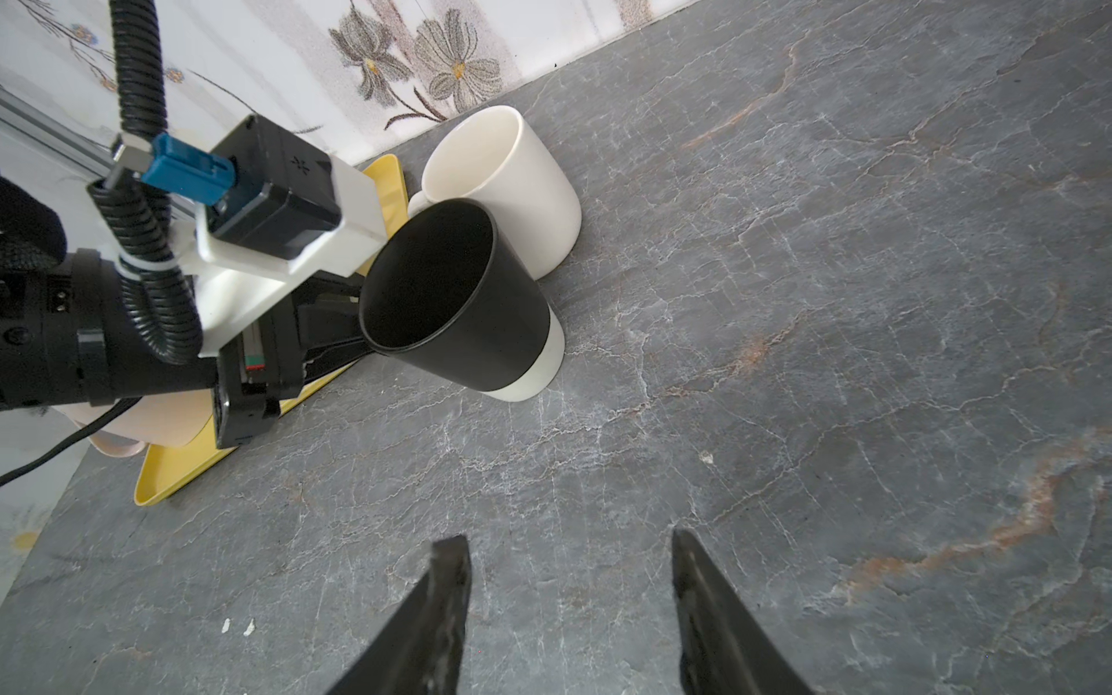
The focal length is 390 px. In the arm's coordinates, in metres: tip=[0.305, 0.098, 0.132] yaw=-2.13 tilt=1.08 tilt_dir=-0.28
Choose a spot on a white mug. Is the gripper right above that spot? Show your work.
White mug: at (542, 215)
Spot straight below the gripper: (679, 571)
Offset right in the picture ≈ -0.050 m
Offset up in the picture ≈ 0.195 m
Picture right, in the arm's axes = (cos(yaw), sin(yaw)) = (cos(-2.13), sin(-2.13)) = (-0.531, -0.848)
Picture up, in the arm's axes = (-sin(yaw), cos(yaw)) = (0.848, -0.531)
Move = offset right * picture right + offset up * picture up = -0.050 * (-0.531, -0.848) + 0.195 * (0.848, -0.531) = (0.192, -0.061) m
Target = tip + move = (0.305, 0.098) + (0.192, -0.061) = (0.497, 0.037) m
Distance to move = sqrt(0.192^2 + (-0.061)^2) = 0.201 m
Lined up (within 0.02 m)? 0.201 >= 0.02, so no
